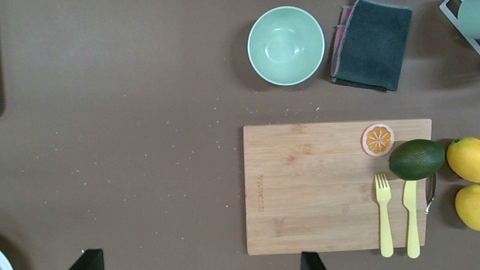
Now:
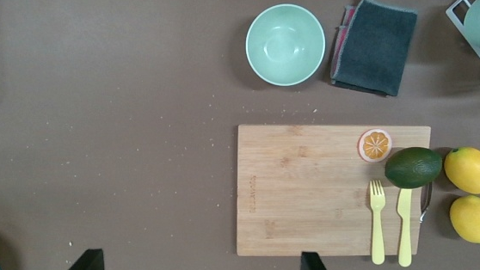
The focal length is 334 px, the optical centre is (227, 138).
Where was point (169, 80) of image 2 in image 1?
[173, 85]
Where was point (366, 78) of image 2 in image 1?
[366, 75]
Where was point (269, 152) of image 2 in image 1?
[275, 151]
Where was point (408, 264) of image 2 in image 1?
[416, 255]
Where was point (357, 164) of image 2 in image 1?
[361, 159]
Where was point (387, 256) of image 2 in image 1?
[396, 249]
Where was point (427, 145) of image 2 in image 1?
[429, 137]
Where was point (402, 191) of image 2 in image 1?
[407, 183]
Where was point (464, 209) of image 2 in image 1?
[468, 198]
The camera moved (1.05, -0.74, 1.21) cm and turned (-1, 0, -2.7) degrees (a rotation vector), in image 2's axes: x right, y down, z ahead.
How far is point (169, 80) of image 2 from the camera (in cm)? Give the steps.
Same point in image 1: (173, 85)
Lens distortion: small
Corrected for the turn = (173, 85) rotated by (1, 0, 2.7) degrees = (176, 77)
Parallax in x = 176 - 169 = 7 px, too small to triangulate
Depth by eye ≈ 56.1 cm
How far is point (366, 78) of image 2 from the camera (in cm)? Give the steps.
Same point in image 1: (366, 75)
Lens distortion: small
Corrected for the turn = (366, 75) rotated by (1, 0, 2.7) degrees = (369, 76)
Parallax in x = 369 - 366 = 3 px, too small to triangulate
Depth by eye ≈ 53.8 cm
